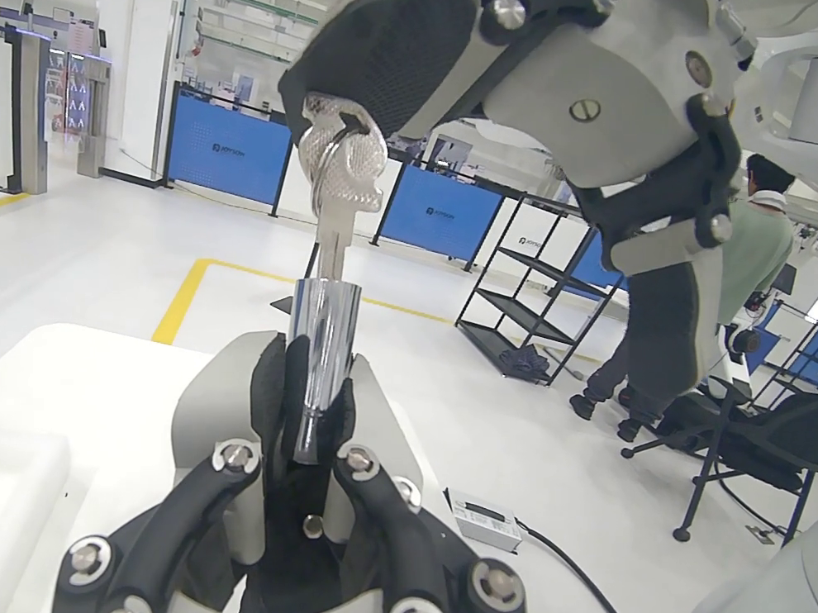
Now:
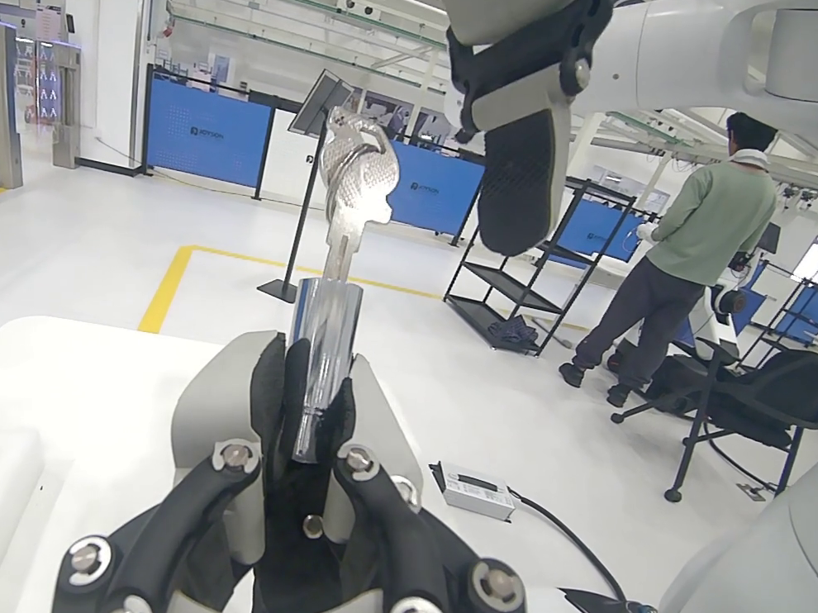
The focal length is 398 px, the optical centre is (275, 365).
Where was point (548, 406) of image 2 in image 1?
[557, 437]
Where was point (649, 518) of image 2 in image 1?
[656, 556]
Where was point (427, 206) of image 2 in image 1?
[442, 231]
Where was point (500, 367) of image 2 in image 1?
[510, 395]
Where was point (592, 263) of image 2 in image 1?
[606, 295]
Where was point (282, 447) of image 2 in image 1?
moved
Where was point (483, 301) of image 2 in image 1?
[495, 328]
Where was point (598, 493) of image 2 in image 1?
[606, 529]
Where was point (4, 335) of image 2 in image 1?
[32, 340]
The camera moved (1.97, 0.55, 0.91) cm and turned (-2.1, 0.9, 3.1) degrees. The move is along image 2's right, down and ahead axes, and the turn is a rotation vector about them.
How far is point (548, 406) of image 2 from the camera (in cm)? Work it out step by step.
Same point in image 1: (557, 437)
Lens distortion: too large to triangulate
Depth ≈ 212.7 cm
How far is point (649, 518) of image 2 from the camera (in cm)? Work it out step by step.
Same point in image 1: (656, 556)
Lens distortion: too large to triangulate
Depth ≈ 152.0 cm
